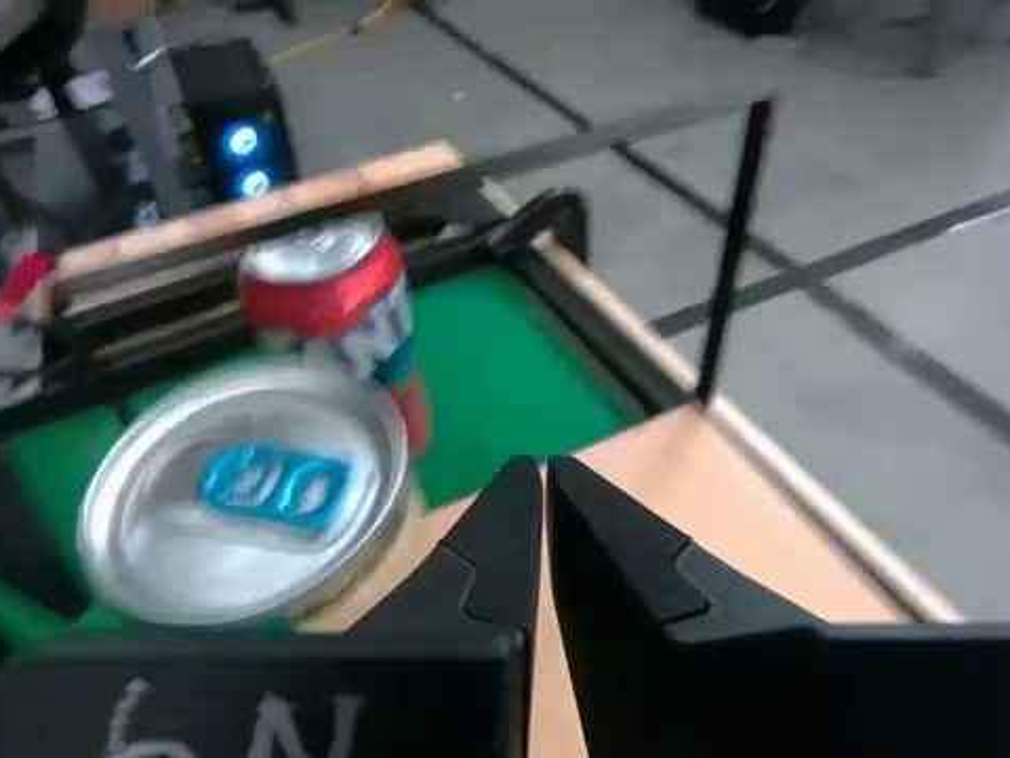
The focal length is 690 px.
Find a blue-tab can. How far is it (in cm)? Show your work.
Pixel: (247, 508)
Opposite edges: (82, 510), (409, 480)
Apparent span = sqrt((409 - 82)**2 + (510 - 480)**2) = 328 px
Actual span ~ 5.1 cm
Distance = focal length * actual span / apparent span = 690 * 5.1 / 328 = 10.7 cm
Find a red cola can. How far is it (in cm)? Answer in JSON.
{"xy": [320, 276], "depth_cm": 25.6}
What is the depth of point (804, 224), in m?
1.926
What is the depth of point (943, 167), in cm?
208.4
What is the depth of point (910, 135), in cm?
223.8
